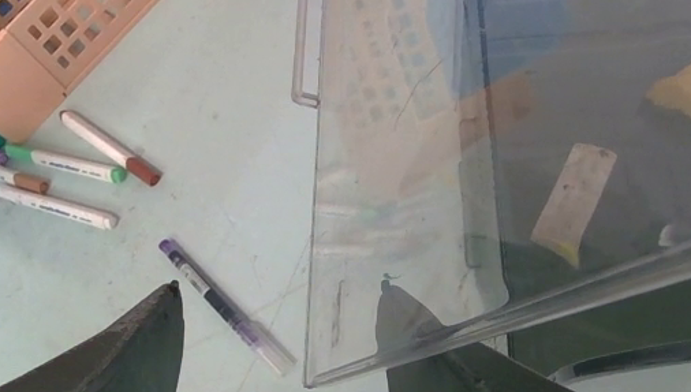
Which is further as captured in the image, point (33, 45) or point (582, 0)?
point (33, 45)

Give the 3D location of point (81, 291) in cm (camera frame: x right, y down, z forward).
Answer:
(-21.0, 7.6, 44.5)

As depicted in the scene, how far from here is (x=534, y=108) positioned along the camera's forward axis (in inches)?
12.72

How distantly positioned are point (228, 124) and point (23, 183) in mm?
186

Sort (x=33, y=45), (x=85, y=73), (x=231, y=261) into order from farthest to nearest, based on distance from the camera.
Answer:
(x=85, y=73)
(x=33, y=45)
(x=231, y=261)

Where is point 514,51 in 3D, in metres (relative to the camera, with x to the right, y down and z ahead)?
(0.090, -0.078, 0.333)

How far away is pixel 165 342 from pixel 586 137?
0.839 feet

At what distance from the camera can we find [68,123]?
0.50m

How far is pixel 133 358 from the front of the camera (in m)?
0.10

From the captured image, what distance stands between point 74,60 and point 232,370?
1.027 ft

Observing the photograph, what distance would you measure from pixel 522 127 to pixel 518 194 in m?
0.04

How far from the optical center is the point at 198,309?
426mm

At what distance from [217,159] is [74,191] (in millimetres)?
130

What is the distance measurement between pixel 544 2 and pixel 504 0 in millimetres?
22

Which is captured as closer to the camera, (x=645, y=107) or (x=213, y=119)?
(x=645, y=107)

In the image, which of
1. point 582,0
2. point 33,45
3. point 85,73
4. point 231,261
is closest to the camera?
point 582,0

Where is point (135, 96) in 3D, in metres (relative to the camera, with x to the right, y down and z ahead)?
(-0.187, -0.089, 0.513)

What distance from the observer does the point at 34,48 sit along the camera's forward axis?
473 mm

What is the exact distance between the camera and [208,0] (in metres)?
0.54

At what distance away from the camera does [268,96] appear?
0.49m

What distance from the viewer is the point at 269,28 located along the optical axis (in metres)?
0.52

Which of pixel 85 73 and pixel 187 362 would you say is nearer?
pixel 187 362

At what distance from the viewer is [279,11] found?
1.722 ft
